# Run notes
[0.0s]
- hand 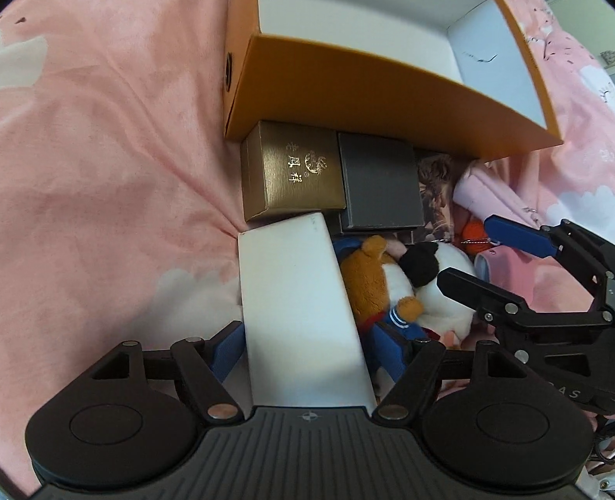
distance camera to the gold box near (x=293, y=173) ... 6in
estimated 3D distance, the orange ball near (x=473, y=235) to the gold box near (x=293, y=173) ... 6in
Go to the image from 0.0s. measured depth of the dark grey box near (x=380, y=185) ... 7in
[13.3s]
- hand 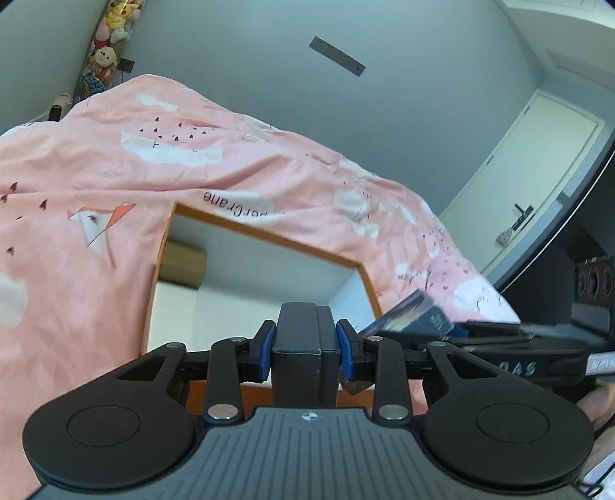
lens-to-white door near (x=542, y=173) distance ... 66in
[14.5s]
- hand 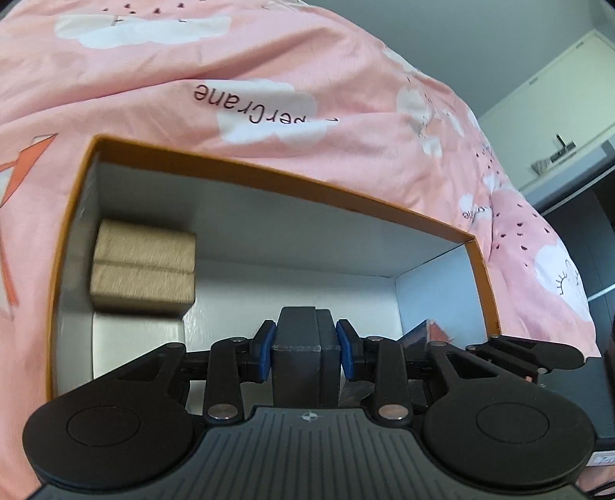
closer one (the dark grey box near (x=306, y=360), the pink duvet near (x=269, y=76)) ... the dark grey box
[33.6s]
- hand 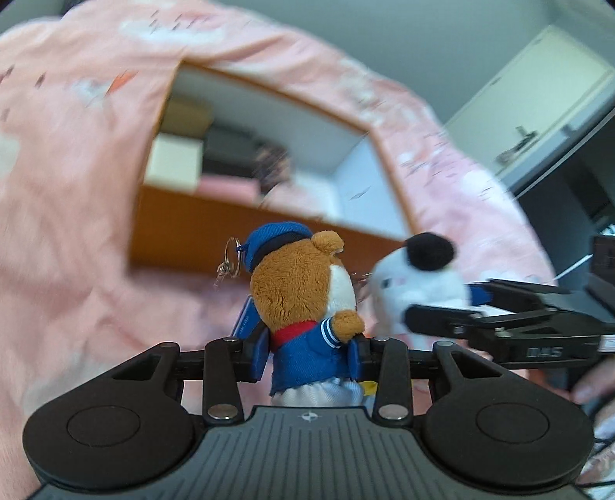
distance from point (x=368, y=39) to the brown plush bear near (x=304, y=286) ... 80in
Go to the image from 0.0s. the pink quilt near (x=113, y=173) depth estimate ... 5in
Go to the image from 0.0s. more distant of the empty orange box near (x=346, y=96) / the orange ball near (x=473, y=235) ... the orange ball
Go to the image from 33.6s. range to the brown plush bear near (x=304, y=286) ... 5in
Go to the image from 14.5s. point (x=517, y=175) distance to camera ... 65in
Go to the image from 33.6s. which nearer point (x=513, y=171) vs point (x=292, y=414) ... point (x=292, y=414)
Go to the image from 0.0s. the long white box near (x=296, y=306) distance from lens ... 5in
